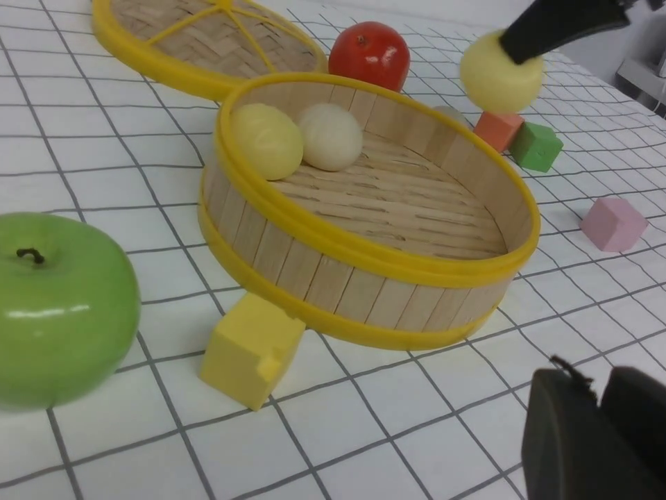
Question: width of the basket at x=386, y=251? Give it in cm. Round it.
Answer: ~18 cm

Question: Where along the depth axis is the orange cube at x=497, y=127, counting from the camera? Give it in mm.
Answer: ~620 mm

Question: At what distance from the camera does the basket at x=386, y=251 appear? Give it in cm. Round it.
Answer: ~32 cm

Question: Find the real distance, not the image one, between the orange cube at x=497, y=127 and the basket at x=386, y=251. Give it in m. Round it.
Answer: ~0.35 m

